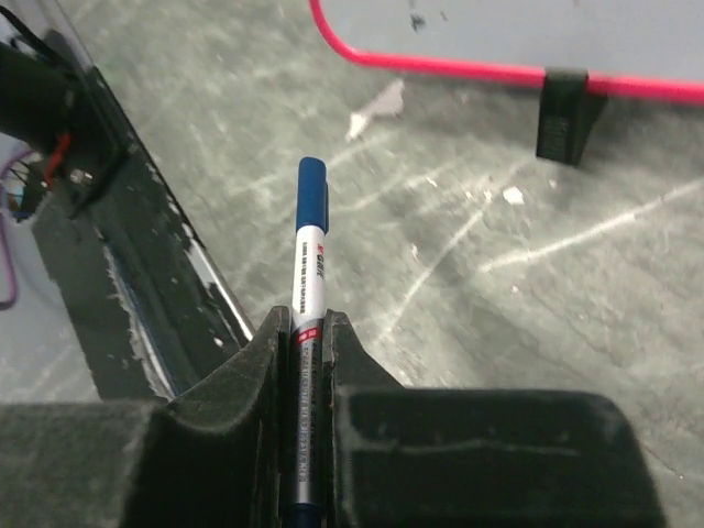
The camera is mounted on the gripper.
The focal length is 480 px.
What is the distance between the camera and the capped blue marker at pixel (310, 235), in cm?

Approximately 16.2 cm.

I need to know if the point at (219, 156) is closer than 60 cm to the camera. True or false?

True.

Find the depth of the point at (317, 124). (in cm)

Approximately 25.2 cm.

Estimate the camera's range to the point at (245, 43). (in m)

Approximately 0.294 m.

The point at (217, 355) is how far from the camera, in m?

Approximately 0.255 m.

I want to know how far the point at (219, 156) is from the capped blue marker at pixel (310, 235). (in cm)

Approximately 15.1 cm.

